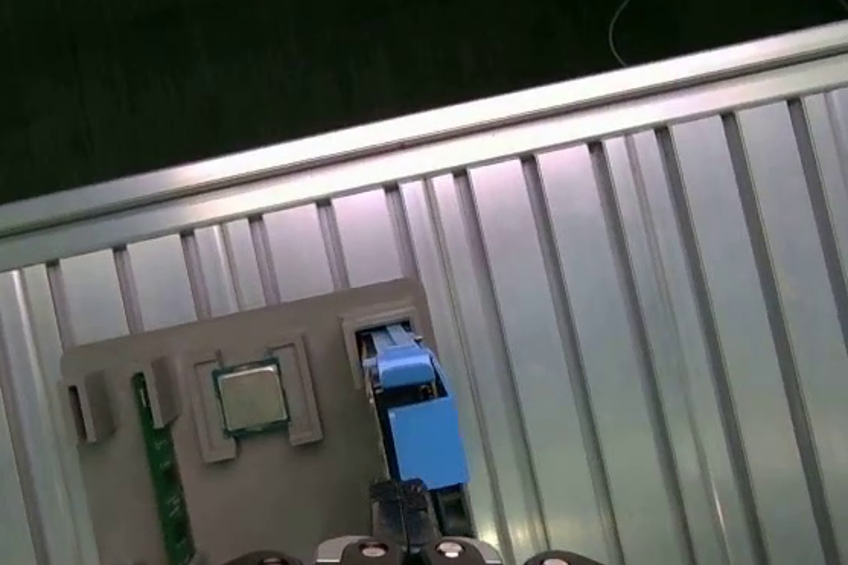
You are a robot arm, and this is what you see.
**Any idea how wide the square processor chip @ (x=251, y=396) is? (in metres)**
0.035 metres.

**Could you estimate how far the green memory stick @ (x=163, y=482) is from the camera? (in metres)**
0.313 metres.

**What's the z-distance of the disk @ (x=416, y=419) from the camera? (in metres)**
0.188 metres.

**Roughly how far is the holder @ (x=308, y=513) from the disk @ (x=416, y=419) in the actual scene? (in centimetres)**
17.6 centimetres.

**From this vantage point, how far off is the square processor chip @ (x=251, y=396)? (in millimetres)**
319 millimetres.

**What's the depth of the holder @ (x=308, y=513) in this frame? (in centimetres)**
33.0 centimetres.

